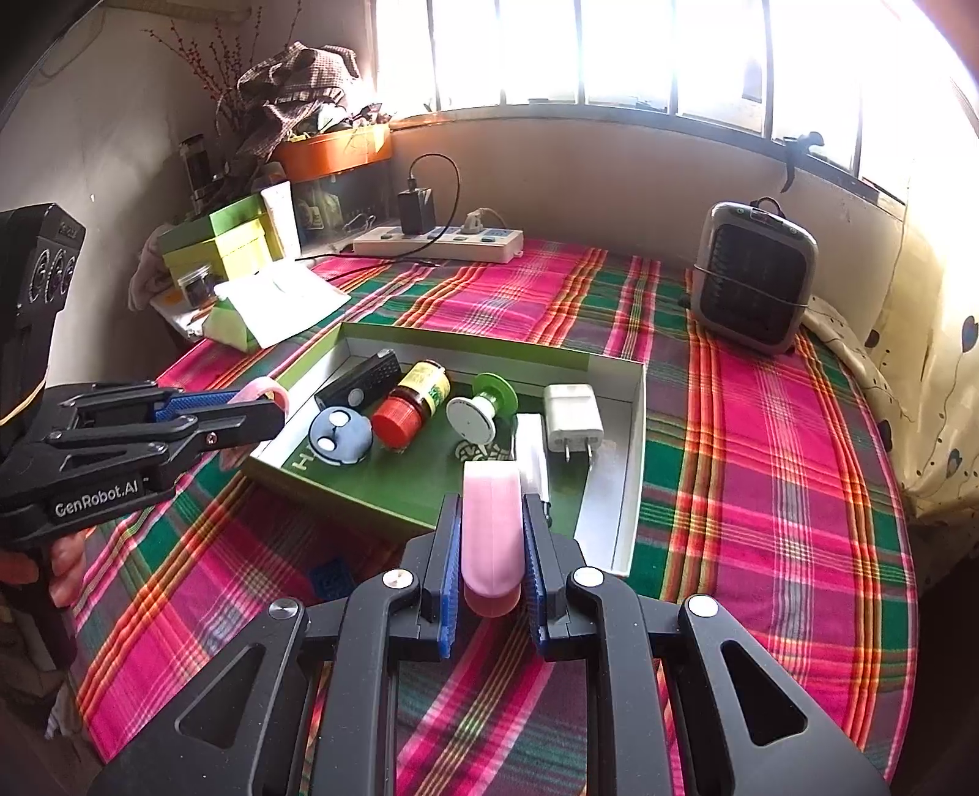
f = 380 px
Q1. Does the red cap located at 396,421 stretch wider than 0.5in? True or false?
A1. true

Q2. I'd like to know which is nearer the camera: the power strip located at 385,241 or the red cap located at 396,421.
A2. red cap

Q3. If you measured straight from the shallow green-lined box located at 389,496 to the power strip located at 385,241 with a ruler, what would you get (inches)? Just the number.
A3. 16.8

